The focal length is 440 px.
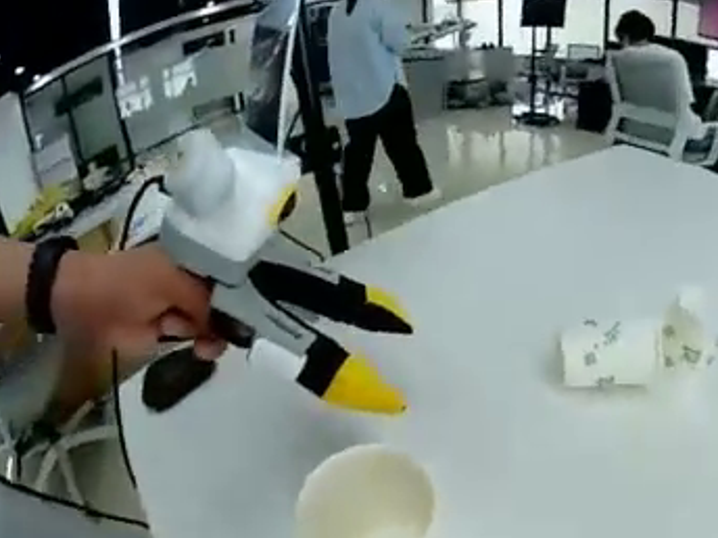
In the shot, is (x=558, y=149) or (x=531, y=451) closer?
(x=531, y=451)

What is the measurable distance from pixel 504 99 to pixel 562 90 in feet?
2.688

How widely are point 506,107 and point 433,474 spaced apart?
18.532ft

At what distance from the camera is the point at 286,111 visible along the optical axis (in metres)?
0.509

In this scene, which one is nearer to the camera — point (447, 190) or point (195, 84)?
point (447, 190)

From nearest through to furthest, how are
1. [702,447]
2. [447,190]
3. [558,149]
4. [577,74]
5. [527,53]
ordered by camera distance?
[702,447] < [447,190] < [558,149] < [577,74] < [527,53]

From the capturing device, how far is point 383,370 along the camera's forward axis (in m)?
0.423

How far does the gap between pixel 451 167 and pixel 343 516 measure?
324.6 centimetres

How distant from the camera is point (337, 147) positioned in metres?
0.719

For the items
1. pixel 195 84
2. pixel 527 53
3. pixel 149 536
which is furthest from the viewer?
pixel 195 84

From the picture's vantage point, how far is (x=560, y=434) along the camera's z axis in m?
0.305

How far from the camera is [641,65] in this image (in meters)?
1.567

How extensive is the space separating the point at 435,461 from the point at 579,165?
77.7 cm

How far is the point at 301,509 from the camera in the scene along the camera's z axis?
0.659 ft

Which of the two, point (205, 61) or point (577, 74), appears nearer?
point (577, 74)

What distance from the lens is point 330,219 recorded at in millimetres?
768

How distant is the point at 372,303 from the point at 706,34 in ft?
9.384

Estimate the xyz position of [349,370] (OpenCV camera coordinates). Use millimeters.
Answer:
(-6, 59, 254)

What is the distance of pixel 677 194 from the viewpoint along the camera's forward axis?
0.677 metres

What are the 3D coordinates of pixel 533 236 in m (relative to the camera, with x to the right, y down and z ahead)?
(0.248, -0.052, 0.599)

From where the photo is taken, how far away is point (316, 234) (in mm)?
2605

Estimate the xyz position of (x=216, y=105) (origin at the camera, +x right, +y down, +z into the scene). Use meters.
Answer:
(-2.070, -2.281, 5.572)

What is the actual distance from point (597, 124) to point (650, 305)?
3.845 m
